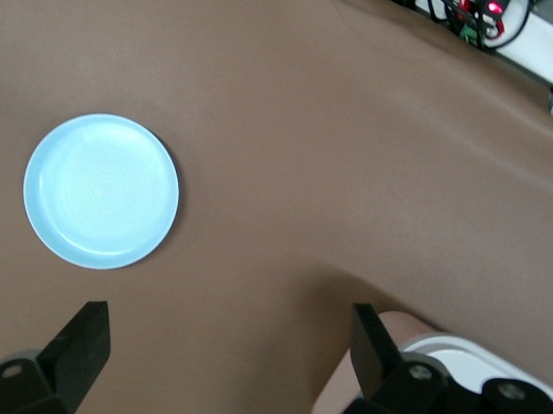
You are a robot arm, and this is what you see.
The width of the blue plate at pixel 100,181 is 185 mm.
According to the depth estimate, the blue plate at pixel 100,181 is 502 mm from the camera.
